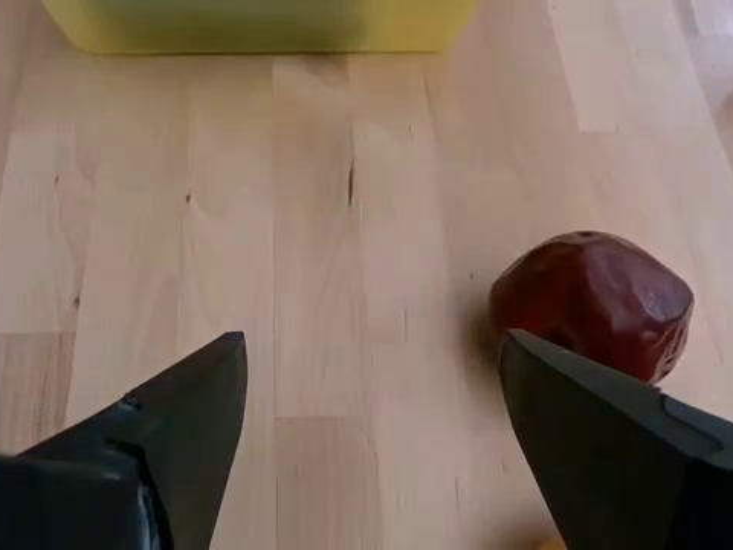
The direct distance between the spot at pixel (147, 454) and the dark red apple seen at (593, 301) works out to 7 inches.
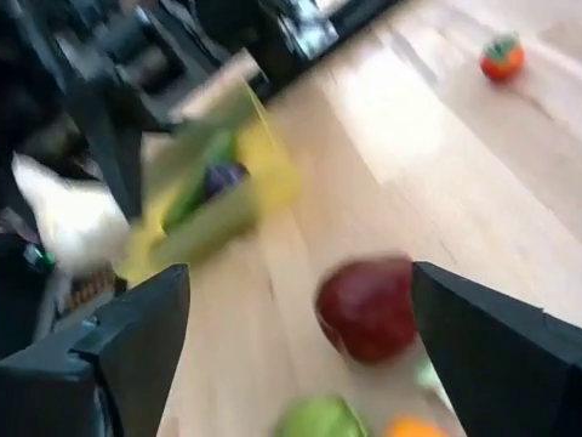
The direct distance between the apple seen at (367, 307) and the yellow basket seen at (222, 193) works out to 10 inches.
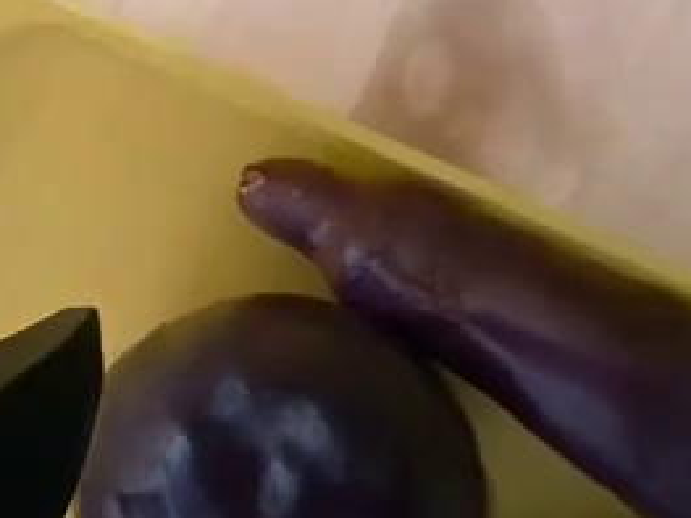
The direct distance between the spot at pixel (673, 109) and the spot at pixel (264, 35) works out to 3 inches.
